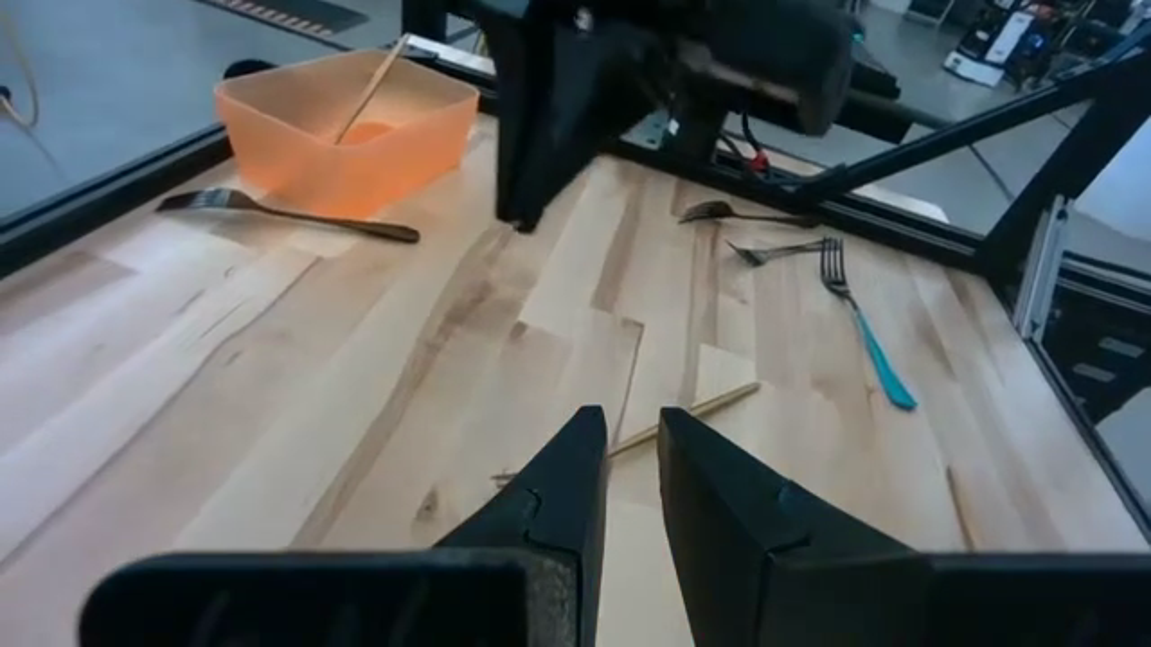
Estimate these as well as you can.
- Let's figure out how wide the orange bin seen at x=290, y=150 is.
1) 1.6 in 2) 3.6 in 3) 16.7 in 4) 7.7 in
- 4) 7.7 in
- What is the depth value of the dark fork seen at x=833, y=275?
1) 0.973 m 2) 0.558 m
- 2) 0.558 m
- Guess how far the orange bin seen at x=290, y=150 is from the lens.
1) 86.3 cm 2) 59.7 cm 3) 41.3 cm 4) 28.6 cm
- 3) 41.3 cm
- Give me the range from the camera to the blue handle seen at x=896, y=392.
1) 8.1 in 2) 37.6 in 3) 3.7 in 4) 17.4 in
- 4) 17.4 in
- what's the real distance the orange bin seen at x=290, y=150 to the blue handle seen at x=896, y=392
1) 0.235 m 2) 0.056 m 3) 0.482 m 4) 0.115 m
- 3) 0.482 m
